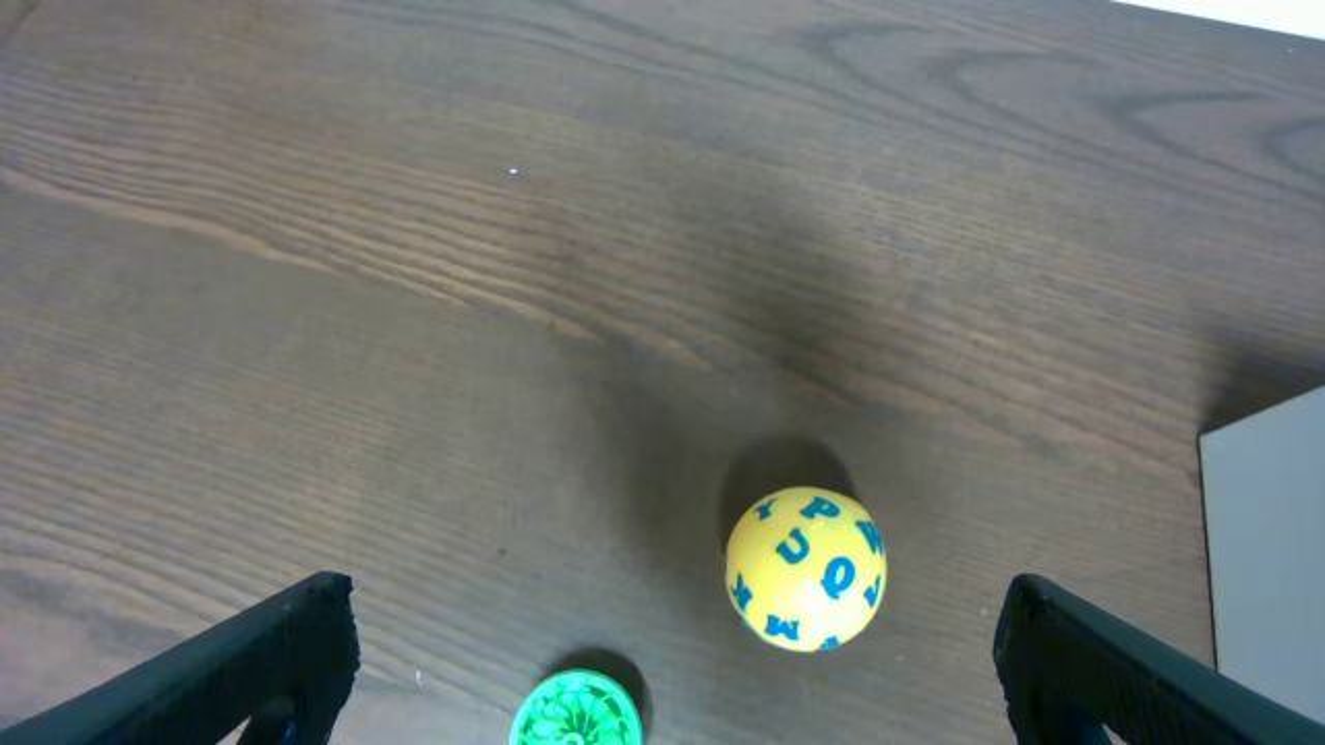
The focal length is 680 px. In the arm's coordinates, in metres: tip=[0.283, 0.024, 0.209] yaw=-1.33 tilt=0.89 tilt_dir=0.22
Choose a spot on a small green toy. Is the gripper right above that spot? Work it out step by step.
Small green toy: pixel (576, 710)
Spot straight below the gripper: (650, 659)
Gap right in the image ≈ -0.030 m
Gap up in the image ≈ -0.020 m
Image right, in the arm's axes = (cos(yaw), sin(yaw)) = (cos(-1.33), sin(-1.33)) = (0.238, -0.971)
Image up, in the arm's axes = (-sin(yaw), cos(yaw)) = (0.971, 0.238)
Move = gap right × image right + gap up × image up = -0.030 × (0.238, -0.971) + (-0.020) × (0.971, 0.238) = (-0.027, 0.024) m
Target = tip + move = (0.283, 0.024) + (-0.027, 0.024) = (0.256, 0.048) m
Length of the move = √((-0.027)² + 0.024²) = 0.036 m
Lined up (within 0.02 m)? 0.036 ≥ 0.02, so no
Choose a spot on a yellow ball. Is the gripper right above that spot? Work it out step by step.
Yellow ball: pixel (806, 568)
Spot straight below the gripper: (650, 659)
Gap right in the image ≈ 0.057 m
Gap up in the image ≈ 0.030 m
Image right, in the arm's axes = (cos(yaw), sin(yaw)) = (cos(-1.33), sin(-1.33)) = (0.238, -0.971)
Image up, in the arm's axes = (-sin(yaw), cos(yaw)) = (0.971, 0.238)
Move = gap right × image right + gap up × image up = 0.057 × (0.238, -0.971) + 0.030 × (0.971, 0.238) = (0.043, -0.048) m
Target = tip + move = (0.283, 0.024) + (0.043, -0.048) = (0.326, -0.024) m
Length of the move = √(0.043² + (-0.048)²) = 0.064 m
Lined up (within 0.02 m)? 0.064 ≥ 0.02, so no
